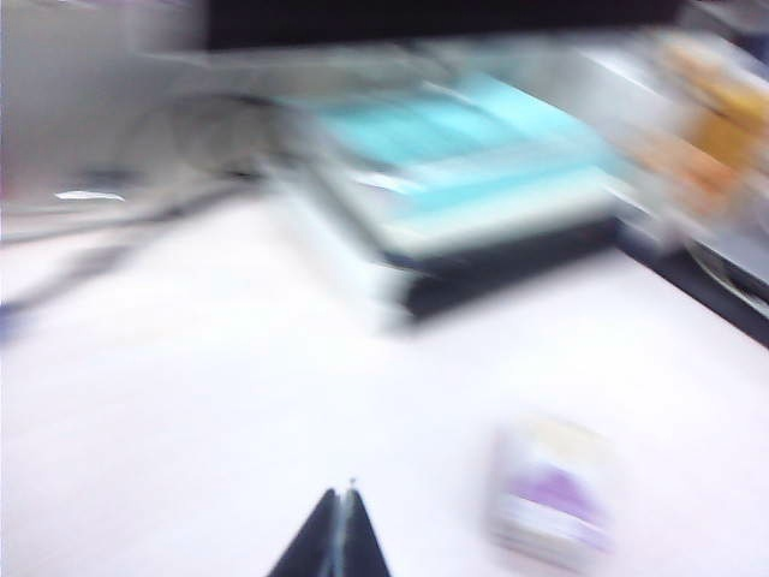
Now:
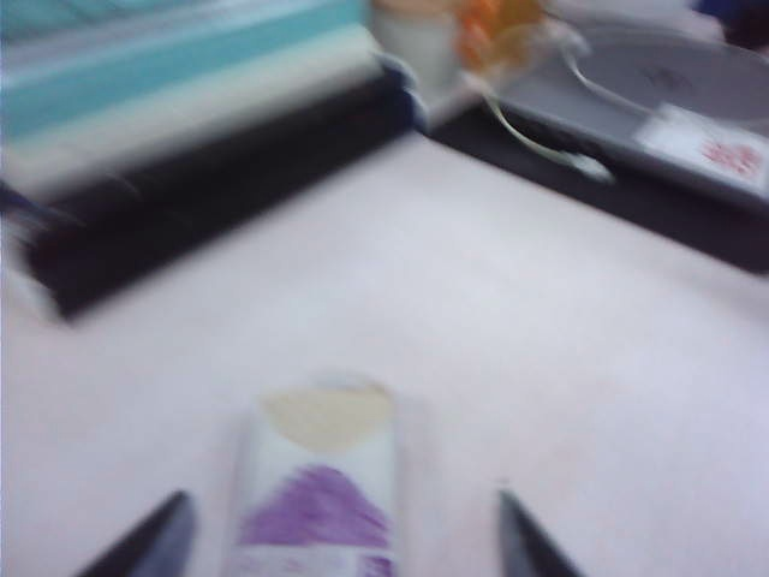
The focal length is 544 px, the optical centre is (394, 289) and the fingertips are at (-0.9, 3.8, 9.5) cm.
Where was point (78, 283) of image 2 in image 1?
[418, 312]
